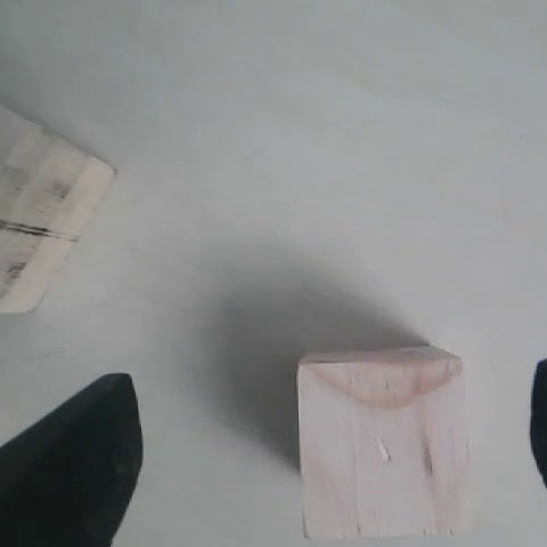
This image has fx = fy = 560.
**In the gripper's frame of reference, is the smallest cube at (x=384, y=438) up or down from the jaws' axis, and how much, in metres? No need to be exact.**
0.06 down

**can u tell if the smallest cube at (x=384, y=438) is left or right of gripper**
right

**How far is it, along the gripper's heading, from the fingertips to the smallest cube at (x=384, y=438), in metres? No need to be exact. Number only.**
0.07

